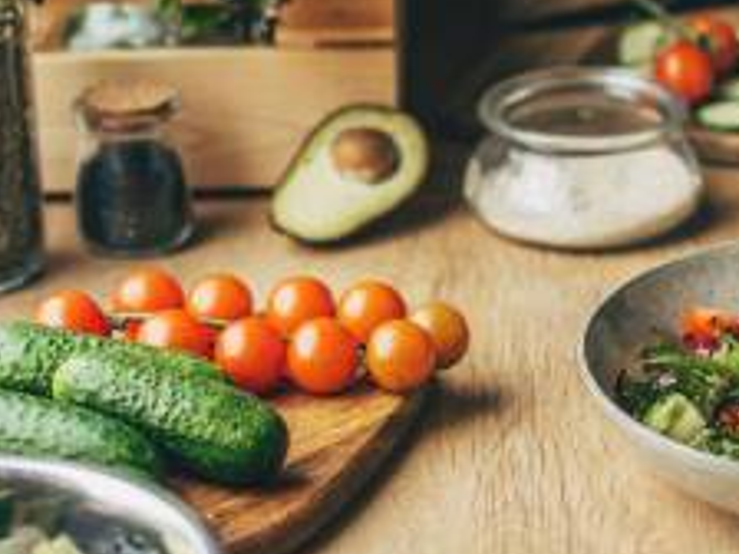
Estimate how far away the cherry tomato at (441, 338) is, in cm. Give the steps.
Edge pixels: (425, 302), (459, 363)
True size: about 4.3 cm
Apparent size = sqrt((459 - 425)^2 + (363 - 302)^2) = 70 px
Focal length: about 2340 px
Depth = focal length * true size / apparent size = 2340 * 4.3 / 70 = 143.7 cm
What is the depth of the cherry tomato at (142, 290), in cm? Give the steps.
Edge pixels: (109, 296), (182, 284)
True size: about 4.6 cm
Apparent size = sqrt((182 - 109)^2 + (296 - 284)^2) = 74 px
Depth = focal length * true size / apparent size = 2340 * 4.6 / 74 = 145.5 cm
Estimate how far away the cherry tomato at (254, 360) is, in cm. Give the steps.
Edge pixels: (259, 315), (259, 394)
True size: about 4.7 cm
Apparent size = 394 - 315 = 79 px
Depth = focal length * true size / apparent size = 2340 * 4.7 / 79 = 139.2 cm
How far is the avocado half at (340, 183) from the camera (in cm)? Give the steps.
Edge pixels: (281, 175), (426, 175)
True size: about 10.3 cm
Apparent size = 426 - 281 = 145 px
Depth = focal length * true size / apparent size = 2340 * 10.3 / 145 = 166.2 cm
